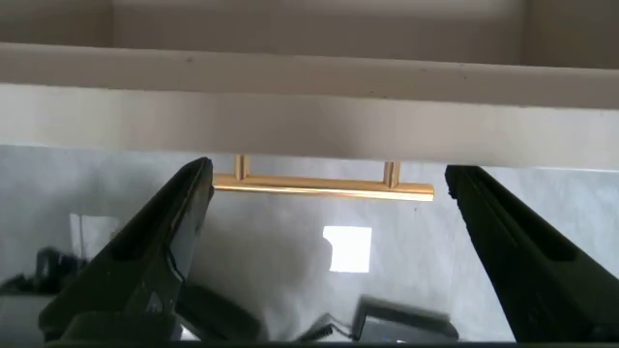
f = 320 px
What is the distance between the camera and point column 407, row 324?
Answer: 27.2in
